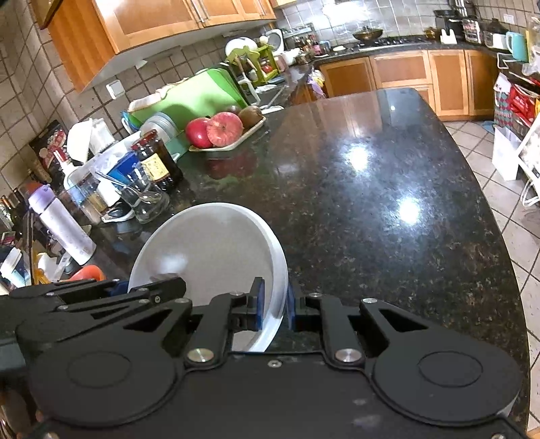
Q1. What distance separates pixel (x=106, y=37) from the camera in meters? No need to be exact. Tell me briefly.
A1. Somewhere near 0.52 m.

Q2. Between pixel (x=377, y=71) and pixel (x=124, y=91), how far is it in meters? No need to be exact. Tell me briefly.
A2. Approximately 2.09 m.

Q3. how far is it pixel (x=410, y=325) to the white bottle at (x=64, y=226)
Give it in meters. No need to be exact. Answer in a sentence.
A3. That's roughly 0.58 m.

